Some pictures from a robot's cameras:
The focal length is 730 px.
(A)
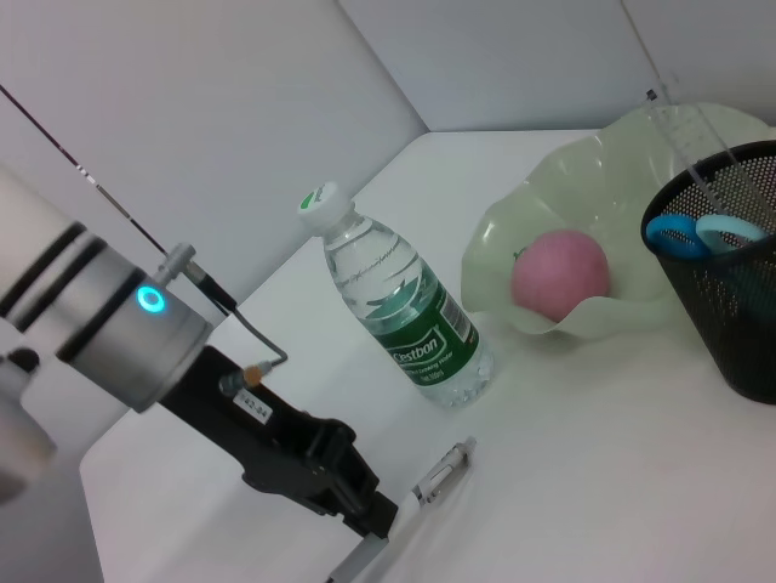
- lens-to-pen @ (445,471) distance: 459 mm
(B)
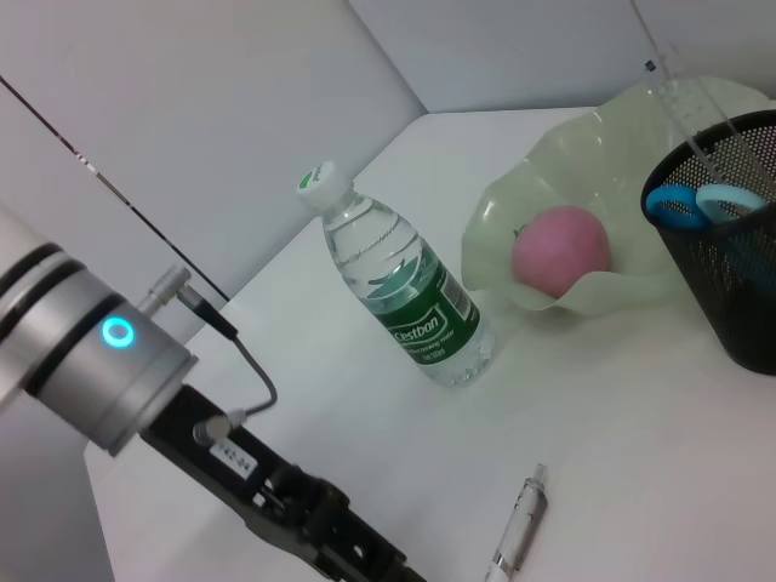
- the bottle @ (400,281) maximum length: 181 mm
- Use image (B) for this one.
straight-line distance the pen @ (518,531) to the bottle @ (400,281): 166 mm
